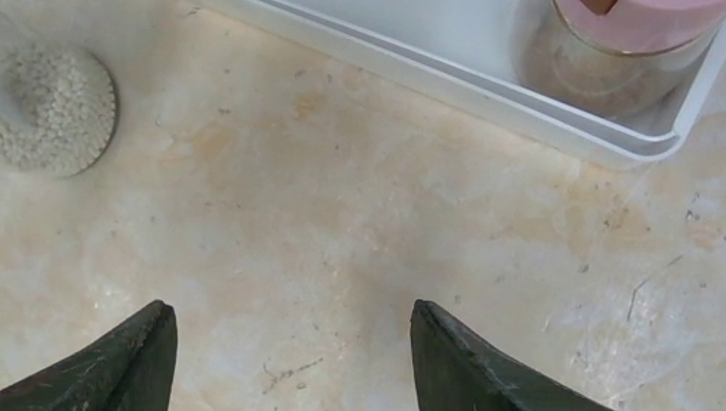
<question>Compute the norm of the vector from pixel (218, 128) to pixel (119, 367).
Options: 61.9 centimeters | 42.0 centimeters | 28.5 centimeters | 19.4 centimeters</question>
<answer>19.4 centimeters</answer>
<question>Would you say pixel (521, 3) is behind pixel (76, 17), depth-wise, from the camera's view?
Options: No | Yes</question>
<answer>No</answer>
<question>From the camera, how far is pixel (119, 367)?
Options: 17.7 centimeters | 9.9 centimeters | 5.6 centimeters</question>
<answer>9.9 centimeters</answer>
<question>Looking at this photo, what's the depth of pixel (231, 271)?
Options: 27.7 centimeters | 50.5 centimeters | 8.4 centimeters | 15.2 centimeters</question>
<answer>27.7 centimeters</answer>
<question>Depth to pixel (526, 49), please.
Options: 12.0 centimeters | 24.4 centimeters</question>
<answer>24.4 centimeters</answer>
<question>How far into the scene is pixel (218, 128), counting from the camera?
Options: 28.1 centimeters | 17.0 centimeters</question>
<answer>28.1 centimeters</answer>
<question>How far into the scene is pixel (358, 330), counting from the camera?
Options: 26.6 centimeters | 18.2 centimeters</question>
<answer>26.6 centimeters</answer>
